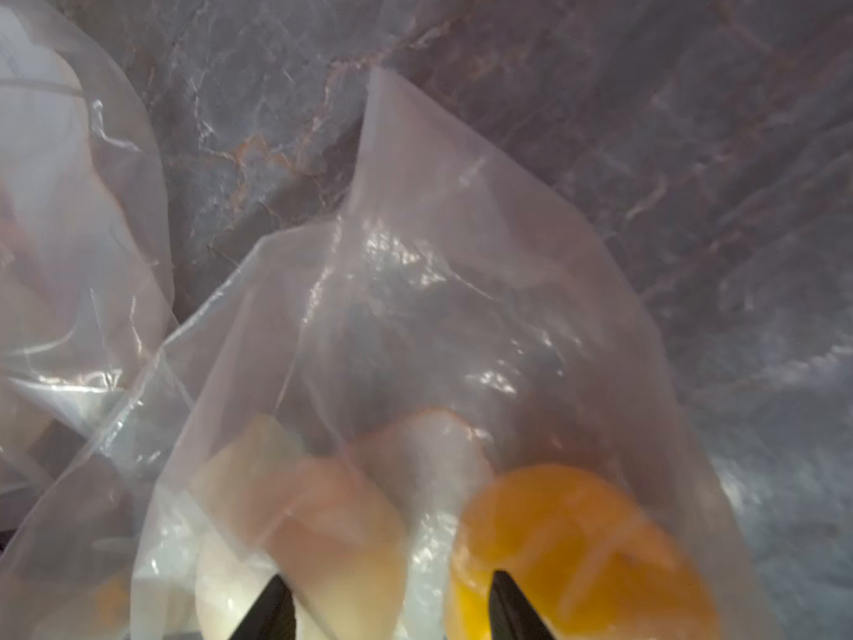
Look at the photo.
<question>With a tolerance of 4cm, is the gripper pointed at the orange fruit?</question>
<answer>No.</answer>
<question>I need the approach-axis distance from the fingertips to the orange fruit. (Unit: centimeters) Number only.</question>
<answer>0.7</answer>
